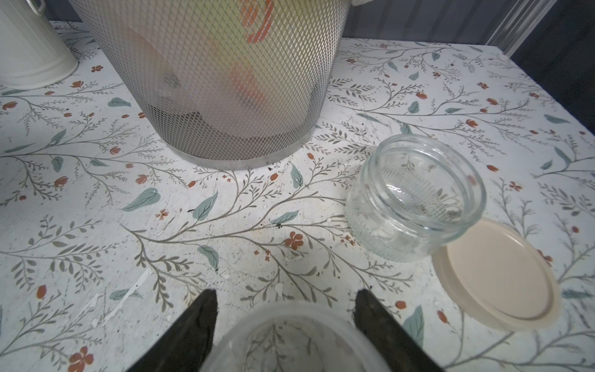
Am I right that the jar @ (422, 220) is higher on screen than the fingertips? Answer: Yes.
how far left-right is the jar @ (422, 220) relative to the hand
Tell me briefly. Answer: Approximately 3.4 inches right.
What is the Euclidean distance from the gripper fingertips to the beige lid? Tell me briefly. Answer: About 6.9 inches.
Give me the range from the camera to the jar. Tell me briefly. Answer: Estimated at 5.3 inches.
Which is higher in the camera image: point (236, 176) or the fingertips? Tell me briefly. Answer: Point (236, 176) is higher in the camera image.
